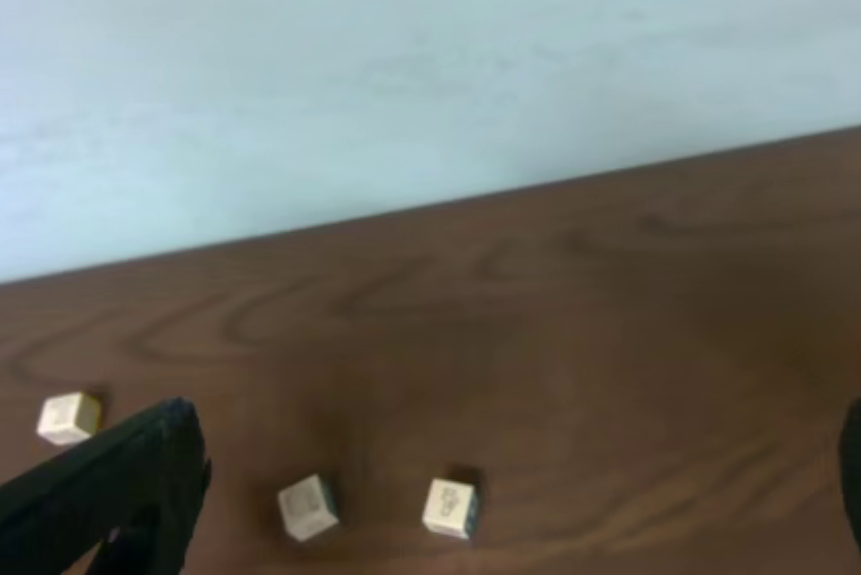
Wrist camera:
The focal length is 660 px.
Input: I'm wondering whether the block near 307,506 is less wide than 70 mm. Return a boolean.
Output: True
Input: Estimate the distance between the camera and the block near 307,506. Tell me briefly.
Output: About 474 mm from the camera.
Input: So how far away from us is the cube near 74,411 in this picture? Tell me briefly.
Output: Close to 539 mm.
